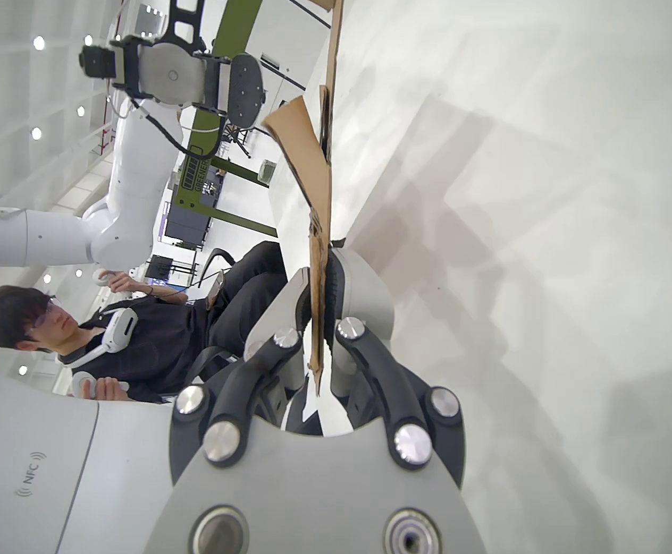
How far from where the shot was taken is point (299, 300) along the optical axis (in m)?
0.105

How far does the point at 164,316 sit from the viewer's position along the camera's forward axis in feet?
2.885

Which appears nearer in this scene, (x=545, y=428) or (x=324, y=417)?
(x=545, y=428)

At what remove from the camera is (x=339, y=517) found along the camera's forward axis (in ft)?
0.161

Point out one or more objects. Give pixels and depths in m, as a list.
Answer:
- cardboard [316,226]: 0.102 m

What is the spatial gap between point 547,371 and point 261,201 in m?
3.249

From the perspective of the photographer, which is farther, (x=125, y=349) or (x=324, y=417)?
(x=125, y=349)

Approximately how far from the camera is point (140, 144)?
0.348 m

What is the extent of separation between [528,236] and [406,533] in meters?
0.131

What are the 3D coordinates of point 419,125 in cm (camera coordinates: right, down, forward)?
(6.6, -12.2, 20.2)

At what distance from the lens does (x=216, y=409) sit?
0.211 feet

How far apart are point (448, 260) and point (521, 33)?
5.63 inches

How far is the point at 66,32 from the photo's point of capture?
3366 millimetres

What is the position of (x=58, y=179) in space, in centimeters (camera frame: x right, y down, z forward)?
(-547.2, -190.8, 438.2)

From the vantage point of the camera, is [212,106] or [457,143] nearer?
[457,143]

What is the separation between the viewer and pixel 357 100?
0.979 feet

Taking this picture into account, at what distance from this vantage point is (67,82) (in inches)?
151.67

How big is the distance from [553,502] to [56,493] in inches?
14.32
